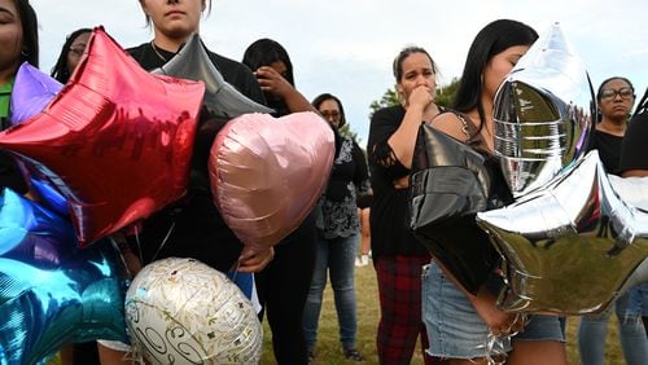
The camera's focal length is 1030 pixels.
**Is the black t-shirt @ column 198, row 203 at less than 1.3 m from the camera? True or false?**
False

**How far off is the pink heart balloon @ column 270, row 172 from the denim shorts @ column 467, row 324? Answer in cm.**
94.5 cm

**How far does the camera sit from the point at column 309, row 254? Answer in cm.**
400.8 cm

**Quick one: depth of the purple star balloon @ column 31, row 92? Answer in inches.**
111.5 in

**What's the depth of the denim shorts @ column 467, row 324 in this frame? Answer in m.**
3.168 m

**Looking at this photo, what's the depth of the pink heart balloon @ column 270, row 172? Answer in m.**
2.577 m

